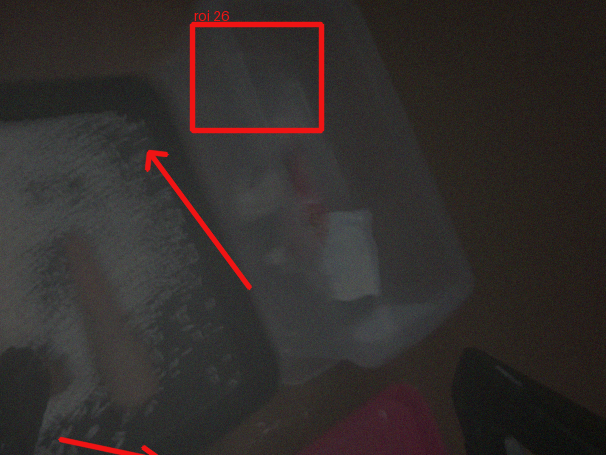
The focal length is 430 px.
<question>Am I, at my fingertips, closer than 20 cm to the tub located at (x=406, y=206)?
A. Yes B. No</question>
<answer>B</answer>
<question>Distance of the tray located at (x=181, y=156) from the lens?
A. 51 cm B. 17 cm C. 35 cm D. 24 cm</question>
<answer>C</answer>
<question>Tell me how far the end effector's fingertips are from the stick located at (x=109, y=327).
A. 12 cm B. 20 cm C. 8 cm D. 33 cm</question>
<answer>B</answer>
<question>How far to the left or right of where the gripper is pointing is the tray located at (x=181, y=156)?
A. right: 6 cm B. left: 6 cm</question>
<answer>B</answer>
